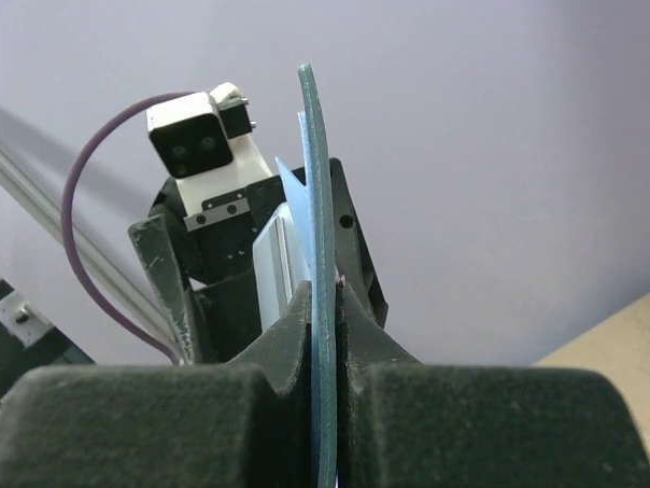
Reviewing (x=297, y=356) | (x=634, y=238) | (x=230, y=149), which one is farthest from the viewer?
(x=634, y=238)

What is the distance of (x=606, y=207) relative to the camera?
0.655 m

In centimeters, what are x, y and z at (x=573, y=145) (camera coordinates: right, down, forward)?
(37.3, -14.7, 62.7)

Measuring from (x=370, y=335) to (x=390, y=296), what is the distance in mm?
631

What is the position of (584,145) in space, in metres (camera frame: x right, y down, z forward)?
(0.391, -0.147, 0.627)

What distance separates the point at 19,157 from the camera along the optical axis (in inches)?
24.79

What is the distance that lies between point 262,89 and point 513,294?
0.516 m

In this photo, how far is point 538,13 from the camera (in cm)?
56.9

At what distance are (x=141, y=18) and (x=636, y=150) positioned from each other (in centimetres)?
73.6

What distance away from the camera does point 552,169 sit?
638 mm

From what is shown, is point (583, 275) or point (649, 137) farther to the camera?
point (583, 275)

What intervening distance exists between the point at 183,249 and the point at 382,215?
0.443m

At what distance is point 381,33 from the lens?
570 mm

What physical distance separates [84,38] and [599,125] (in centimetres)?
74.3

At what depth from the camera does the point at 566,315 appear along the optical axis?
0.711 metres

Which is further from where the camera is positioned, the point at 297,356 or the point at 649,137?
the point at 649,137

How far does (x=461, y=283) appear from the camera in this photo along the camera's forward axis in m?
0.698

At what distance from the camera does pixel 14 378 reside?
952mm

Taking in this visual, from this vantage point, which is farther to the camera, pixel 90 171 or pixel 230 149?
pixel 90 171

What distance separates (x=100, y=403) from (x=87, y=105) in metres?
0.685

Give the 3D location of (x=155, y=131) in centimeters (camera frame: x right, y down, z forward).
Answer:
(-9.4, -6.2, 23.4)

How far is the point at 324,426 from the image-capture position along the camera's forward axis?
8.3cm

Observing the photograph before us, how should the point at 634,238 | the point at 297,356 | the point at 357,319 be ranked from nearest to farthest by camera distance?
1. the point at 297,356
2. the point at 357,319
3. the point at 634,238
